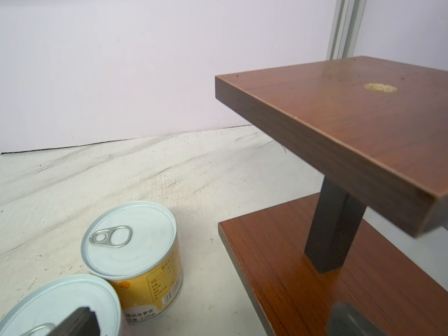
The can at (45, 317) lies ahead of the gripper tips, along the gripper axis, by 3.7 centimeters.
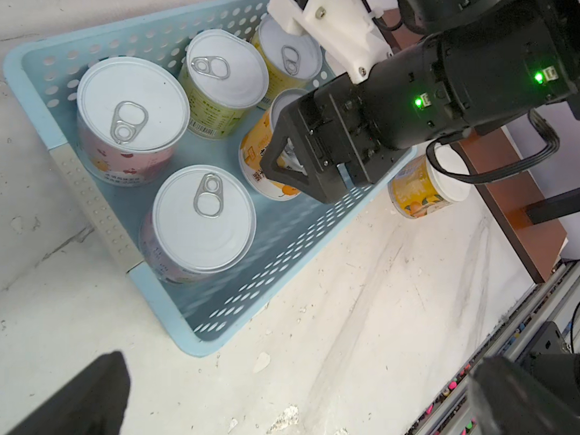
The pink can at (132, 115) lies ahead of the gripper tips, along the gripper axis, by 18.7 centimeters.
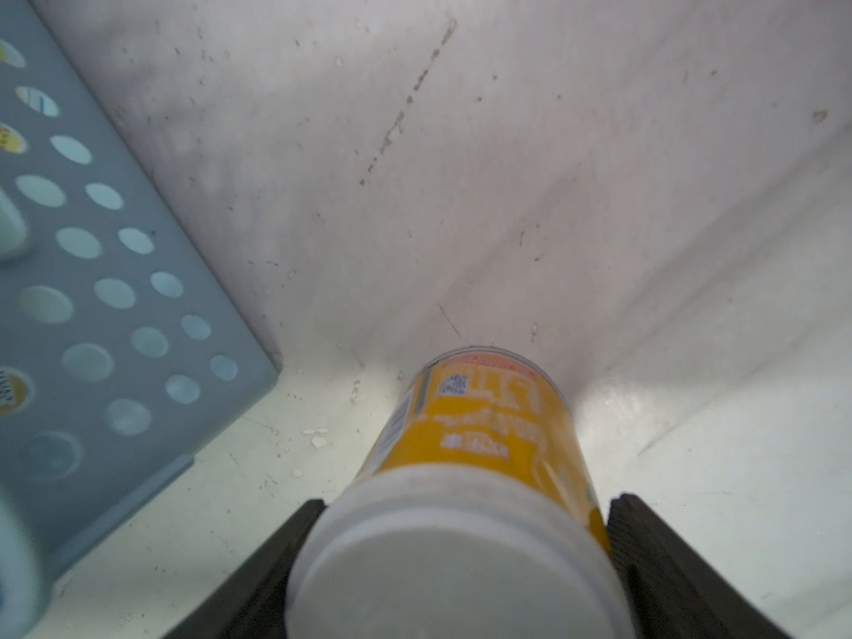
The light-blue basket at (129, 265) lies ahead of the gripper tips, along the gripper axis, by 3.5 centimeters.
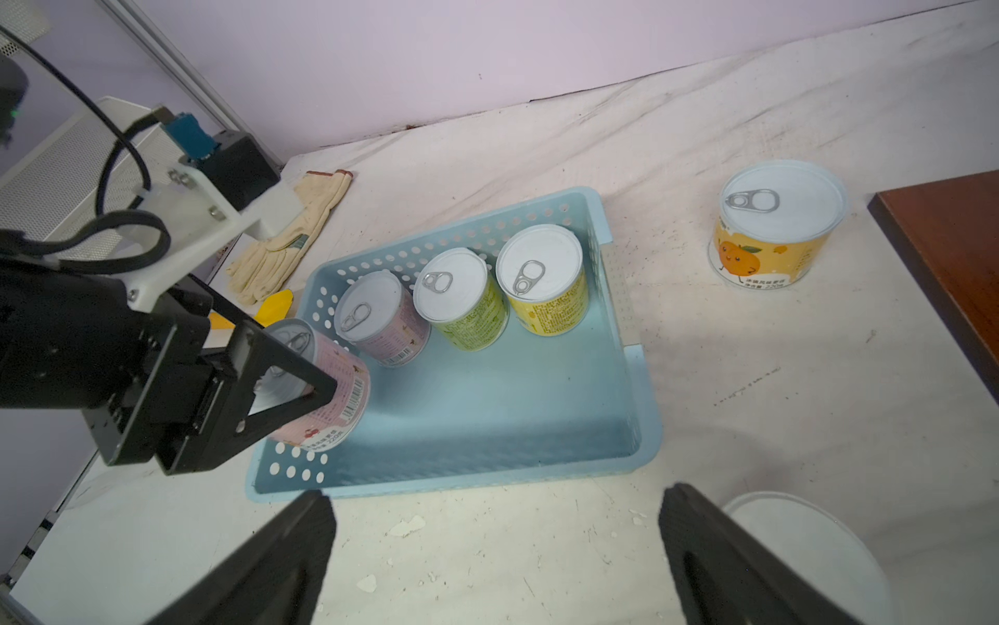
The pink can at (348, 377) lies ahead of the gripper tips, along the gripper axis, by 14.5 centimeters.
